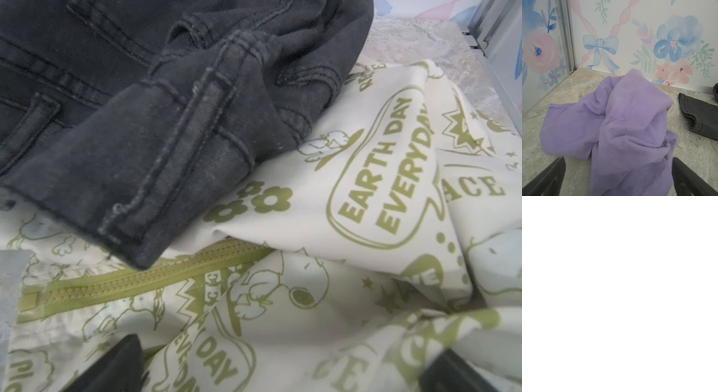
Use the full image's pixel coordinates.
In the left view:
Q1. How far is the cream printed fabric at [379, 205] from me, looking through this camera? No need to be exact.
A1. 107mm

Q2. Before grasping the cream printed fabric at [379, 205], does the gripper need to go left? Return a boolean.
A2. false

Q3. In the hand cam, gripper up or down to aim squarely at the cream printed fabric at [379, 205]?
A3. up

